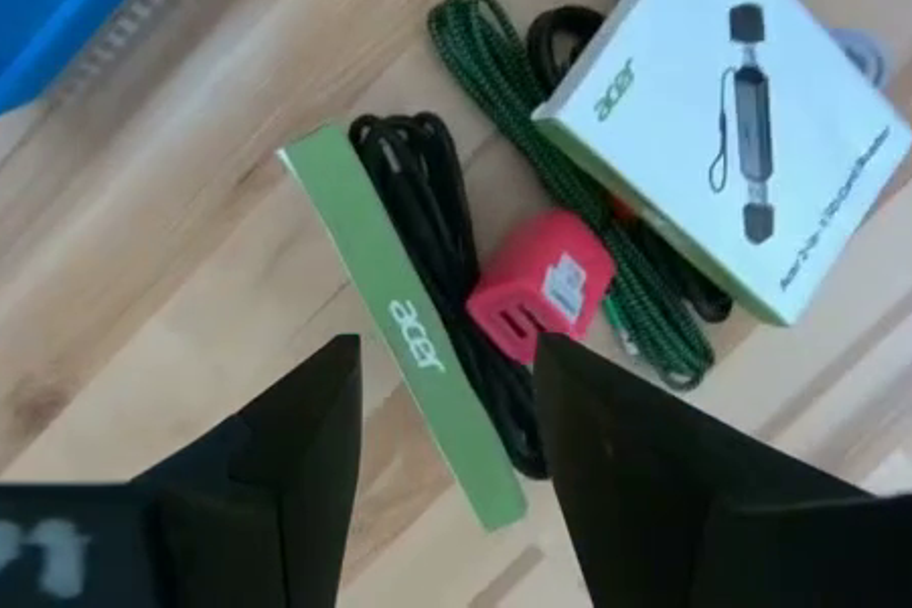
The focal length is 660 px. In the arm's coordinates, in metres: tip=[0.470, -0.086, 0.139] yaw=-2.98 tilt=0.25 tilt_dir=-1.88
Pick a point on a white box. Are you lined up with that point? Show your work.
White box: pixel (663, 73)
Going straight down, the gripper lands at: (410, 296)
Error right in the image: about 0.083 m
Error up in the image: about 0.061 m
Image right, in the arm's axes = (cos(yaw), sin(yaw)) = (cos(-2.98), sin(-2.98)) = (-0.987, -0.161)
Image up, in the arm's axes = (-sin(yaw), cos(yaw)) = (0.161, -0.987)
Move = error right * image right + error up * image up = 0.083 * (-0.987, -0.161) + 0.061 * (0.161, -0.987) = (-0.072, -0.074) m
Target = tip + move = (0.470, -0.086) + (-0.072, -0.074) = (0.398, -0.160) m
Length of the move = sqrt((-0.072)^2 + (-0.074)^2) = 0.103 m
Lined up (within 0.02 m)? 0.103 >= 0.02, so no
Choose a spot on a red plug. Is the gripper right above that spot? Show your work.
Red plug: pixel (546, 276)
Going straight down, the gripper lands at: (410, 296)
Error right in the image: about 0.049 m
Error up in the image: about -0.002 m
Image right, in the arm's axes = (cos(yaw), sin(yaw)) = (cos(-2.98), sin(-2.98)) = (-0.987, -0.161)
Image up, in the arm's axes = (-sin(yaw), cos(yaw)) = (0.161, -0.987)
Move = error right * image right + error up * image up = 0.049 * (-0.987, -0.161) + (-0.002) * (0.161, -0.987) = (-0.049, -0.006) m
Target = tip + move = (0.470, -0.086) + (-0.049, -0.006) = (0.421, -0.092) m
Length of the move = sqrt((-0.049)^2 + (-0.006)^2) = 0.049 m
Lined up (within 0.02 m)? 0.049 >= 0.02, so no
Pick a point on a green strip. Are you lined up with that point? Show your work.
Green strip: pixel (321, 161)
Going straight down, the gripper lands at: (410, 296)
Error right in the image: about -0.022 m
Error up in the image: about 0.034 m
Image right, in the arm's axes = (cos(yaw), sin(yaw)) = (cos(-2.98), sin(-2.98)) = (-0.987, -0.161)
Image up, in the arm's axes = (-sin(yaw), cos(yaw)) = (0.161, -0.987)
Move = error right * image right + error up * image up = -0.022 * (-0.987, -0.161) + 0.034 * (0.161, -0.987) = (0.027, -0.030) m
Target = tip + move = (0.470, -0.086) + (0.027, -0.030) = (0.497, -0.116) m
Length of the move = sqrt(0.027^2 + (-0.030)^2) = 0.040 m
Lined up (within 0.02 m)? 0.040 >= 0.02, so no
